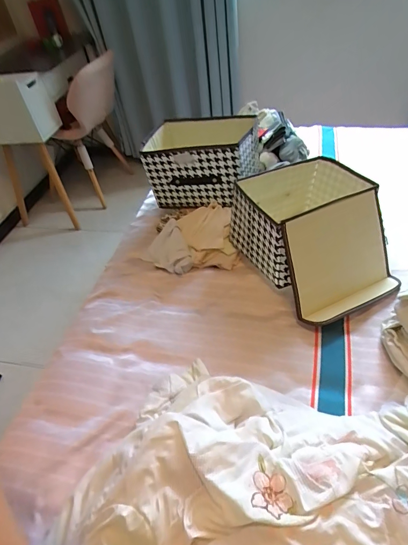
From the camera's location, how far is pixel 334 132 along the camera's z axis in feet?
4.14

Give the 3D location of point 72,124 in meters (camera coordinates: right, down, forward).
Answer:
(-0.612, -0.687, 1.635)

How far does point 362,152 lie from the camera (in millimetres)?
1210

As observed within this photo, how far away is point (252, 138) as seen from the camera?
2.835ft

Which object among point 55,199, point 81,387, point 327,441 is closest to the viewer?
point 327,441

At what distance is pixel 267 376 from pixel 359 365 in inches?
6.72

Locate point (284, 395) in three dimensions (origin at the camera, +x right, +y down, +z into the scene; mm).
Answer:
(142, 215, 614)

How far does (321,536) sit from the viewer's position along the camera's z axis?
399 millimetres

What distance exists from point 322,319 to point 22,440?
59.1 cm

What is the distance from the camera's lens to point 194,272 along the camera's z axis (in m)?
0.82

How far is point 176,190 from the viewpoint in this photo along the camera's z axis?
0.90 metres

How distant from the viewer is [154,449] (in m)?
0.48

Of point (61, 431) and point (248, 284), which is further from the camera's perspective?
point (248, 284)

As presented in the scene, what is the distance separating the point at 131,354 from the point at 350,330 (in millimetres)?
444

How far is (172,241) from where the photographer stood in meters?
0.86

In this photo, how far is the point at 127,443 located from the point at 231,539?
0.642 ft

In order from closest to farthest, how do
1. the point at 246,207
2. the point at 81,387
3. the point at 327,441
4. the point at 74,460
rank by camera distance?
the point at 327,441 < the point at 74,460 < the point at 81,387 < the point at 246,207

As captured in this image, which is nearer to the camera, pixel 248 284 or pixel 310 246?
pixel 310 246

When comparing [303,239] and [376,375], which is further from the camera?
[303,239]

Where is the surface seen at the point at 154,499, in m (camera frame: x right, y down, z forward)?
(-0.063, 0.290, 0.449)

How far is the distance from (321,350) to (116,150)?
71.03 inches

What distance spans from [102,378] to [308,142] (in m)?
1.06

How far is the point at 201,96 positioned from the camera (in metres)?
2.09
